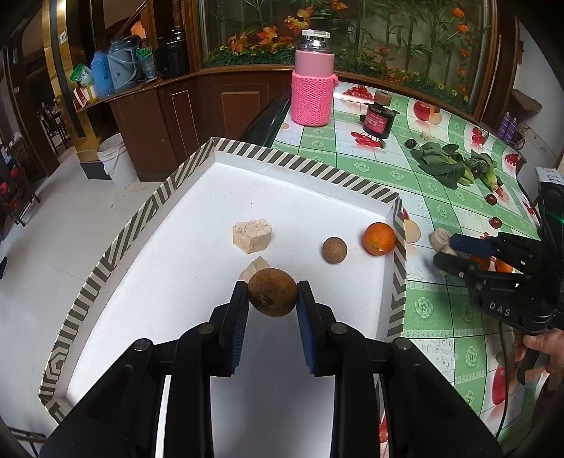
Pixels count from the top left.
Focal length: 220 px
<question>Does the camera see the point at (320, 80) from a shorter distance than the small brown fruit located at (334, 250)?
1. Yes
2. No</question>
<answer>2.</answer>
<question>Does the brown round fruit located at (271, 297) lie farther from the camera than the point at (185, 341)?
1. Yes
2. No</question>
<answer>1.</answer>
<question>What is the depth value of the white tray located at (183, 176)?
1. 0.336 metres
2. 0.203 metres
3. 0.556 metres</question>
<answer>2.</answer>
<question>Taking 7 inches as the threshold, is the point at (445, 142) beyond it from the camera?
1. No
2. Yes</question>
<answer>2.</answer>
